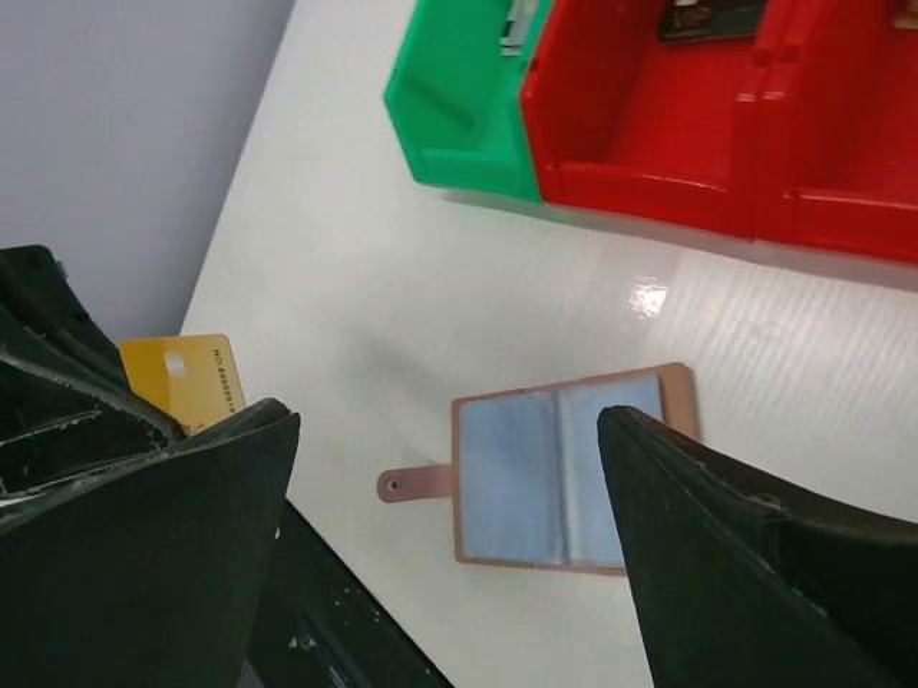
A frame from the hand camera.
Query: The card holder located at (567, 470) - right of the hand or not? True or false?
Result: true
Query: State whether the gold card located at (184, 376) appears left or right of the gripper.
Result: I'd say left.
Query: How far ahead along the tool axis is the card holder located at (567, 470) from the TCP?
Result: About 0.064 m along the axis.
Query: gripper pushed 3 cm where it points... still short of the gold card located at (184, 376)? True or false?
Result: true
